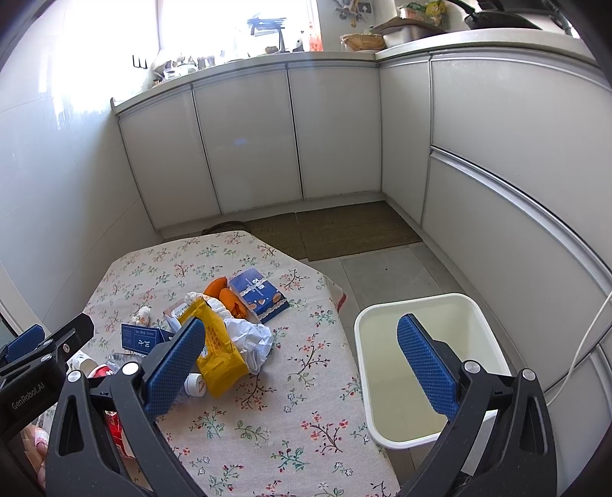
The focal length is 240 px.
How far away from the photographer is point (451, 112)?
1.558 feet

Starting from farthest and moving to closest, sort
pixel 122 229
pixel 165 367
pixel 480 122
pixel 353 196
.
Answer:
pixel 353 196 → pixel 122 229 → pixel 480 122 → pixel 165 367

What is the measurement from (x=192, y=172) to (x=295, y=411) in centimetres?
102.0

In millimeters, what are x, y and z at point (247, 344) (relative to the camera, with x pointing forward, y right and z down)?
(264, -65, 110)

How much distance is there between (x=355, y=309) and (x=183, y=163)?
3.029ft

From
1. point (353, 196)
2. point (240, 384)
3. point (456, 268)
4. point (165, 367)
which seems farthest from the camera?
point (353, 196)

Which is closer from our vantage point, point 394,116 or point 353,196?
point 394,116

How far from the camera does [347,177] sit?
1069mm

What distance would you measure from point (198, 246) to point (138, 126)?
2.505 ft

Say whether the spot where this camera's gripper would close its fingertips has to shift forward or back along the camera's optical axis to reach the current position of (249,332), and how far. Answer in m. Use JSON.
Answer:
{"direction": "forward", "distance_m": 0.144}

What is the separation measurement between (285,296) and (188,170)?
0.847 meters

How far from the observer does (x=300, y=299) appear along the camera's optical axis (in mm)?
389

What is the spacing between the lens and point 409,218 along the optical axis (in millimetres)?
965

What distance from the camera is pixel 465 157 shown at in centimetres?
48.6

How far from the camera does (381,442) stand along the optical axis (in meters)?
0.186

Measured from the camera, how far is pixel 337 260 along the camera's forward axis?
2.826ft

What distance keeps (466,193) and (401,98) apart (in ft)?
1.514

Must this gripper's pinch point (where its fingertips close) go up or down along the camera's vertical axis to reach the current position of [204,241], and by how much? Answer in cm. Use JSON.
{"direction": "up", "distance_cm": 6.6}

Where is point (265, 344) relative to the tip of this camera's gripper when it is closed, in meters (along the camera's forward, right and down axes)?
(0.159, -0.048, 0.082)

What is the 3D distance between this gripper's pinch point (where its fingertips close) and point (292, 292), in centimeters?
27.7

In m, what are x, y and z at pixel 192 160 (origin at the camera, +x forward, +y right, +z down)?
(0.912, -0.481, -0.409)

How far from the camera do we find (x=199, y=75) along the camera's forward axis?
69.4cm

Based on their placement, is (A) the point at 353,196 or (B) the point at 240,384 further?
(A) the point at 353,196

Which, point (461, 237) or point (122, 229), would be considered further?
point (122, 229)

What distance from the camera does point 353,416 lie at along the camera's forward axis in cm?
22.1

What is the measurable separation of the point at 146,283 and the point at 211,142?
69.8 centimetres

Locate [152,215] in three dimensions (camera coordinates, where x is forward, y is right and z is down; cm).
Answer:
(102.8, -76.5, -19.3)
